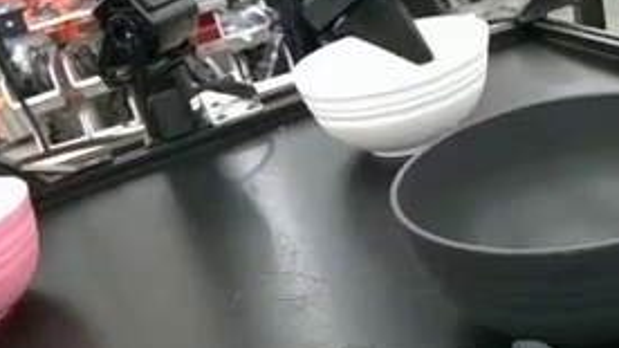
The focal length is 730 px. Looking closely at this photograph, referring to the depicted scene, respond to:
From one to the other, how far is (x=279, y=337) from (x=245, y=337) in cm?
2.1

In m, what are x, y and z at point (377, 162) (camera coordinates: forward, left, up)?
(0.574, -0.055, 0.008)

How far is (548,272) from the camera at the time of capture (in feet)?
0.81

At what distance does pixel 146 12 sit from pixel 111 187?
0.17m

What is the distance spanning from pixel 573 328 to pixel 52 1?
2.42 meters

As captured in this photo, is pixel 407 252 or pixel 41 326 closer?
pixel 407 252

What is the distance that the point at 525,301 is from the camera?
259mm

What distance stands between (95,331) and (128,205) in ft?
0.68

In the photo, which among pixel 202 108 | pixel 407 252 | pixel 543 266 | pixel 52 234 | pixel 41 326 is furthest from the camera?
pixel 202 108

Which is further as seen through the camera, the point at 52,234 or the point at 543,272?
the point at 52,234

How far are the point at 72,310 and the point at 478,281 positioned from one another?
318 mm

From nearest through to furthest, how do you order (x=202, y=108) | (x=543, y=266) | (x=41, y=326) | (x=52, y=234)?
(x=543, y=266) → (x=41, y=326) → (x=52, y=234) → (x=202, y=108)

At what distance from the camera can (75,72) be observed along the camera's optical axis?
2535 mm

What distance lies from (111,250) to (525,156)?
0.34 meters

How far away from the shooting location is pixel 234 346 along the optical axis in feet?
1.29

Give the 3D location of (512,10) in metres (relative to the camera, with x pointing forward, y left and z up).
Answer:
(0.776, -0.217, 0.172)

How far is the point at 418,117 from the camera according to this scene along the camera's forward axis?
0.52m

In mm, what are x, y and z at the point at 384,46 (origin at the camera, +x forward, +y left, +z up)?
(545, -57, 93)

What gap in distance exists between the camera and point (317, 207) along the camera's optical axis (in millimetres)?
530

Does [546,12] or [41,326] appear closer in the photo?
[41,326]

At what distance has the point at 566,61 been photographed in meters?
0.66

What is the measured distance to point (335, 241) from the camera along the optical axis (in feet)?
1.55

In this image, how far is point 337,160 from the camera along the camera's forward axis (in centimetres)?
60.3
